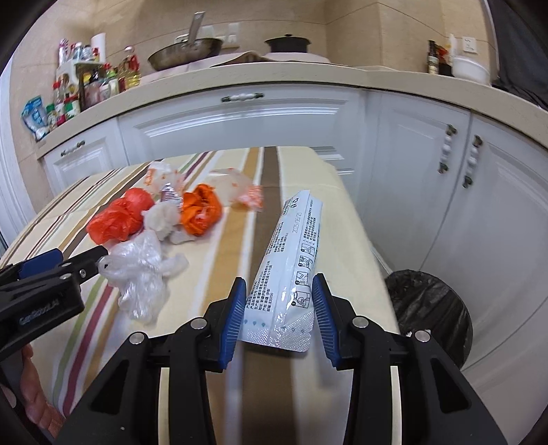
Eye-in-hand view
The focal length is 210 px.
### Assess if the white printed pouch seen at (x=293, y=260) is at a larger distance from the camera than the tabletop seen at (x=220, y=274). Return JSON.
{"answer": false}

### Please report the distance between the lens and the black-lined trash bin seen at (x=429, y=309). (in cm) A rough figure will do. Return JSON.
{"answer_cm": 38}

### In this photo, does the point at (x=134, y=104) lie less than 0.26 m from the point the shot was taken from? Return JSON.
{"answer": false}

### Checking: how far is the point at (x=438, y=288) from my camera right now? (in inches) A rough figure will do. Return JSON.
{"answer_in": 15}

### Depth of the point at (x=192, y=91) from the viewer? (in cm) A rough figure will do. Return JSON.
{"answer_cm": 48}

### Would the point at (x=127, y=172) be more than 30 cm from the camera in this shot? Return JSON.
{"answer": true}

